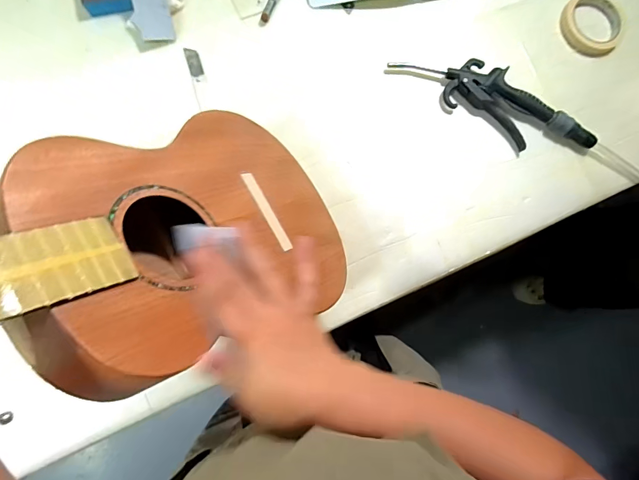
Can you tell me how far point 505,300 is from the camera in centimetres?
122.8

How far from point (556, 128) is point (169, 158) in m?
0.517

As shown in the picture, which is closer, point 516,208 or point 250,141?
point 250,141

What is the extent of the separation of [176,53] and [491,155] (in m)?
0.467

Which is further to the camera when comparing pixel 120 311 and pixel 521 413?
pixel 521 413

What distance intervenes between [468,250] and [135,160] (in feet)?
1.370

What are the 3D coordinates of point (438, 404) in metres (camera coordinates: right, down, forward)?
(0.091, 0.125, 0.282)

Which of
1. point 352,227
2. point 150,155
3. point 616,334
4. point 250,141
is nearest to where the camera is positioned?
point 150,155

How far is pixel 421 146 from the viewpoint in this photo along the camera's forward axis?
530mm

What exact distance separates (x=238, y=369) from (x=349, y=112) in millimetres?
399

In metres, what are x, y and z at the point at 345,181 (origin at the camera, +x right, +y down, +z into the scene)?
(0.037, -0.082, 0.513)

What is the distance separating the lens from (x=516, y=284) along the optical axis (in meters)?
1.205

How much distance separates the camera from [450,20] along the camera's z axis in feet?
1.786

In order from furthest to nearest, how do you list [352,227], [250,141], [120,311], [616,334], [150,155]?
1. [616,334]
2. [352,227]
3. [250,141]
4. [150,155]
5. [120,311]

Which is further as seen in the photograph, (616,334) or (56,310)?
(616,334)

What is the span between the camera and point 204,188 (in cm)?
32.6

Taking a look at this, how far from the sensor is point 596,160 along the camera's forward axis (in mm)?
524

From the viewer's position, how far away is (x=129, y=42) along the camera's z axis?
20.17 inches

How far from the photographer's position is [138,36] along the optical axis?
19.84 inches

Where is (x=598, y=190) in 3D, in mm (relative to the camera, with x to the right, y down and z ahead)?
(415, -73, 530)

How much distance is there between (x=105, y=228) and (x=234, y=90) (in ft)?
1.110

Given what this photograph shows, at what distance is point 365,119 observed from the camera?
0.528 meters

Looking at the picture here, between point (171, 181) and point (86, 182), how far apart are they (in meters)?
0.062
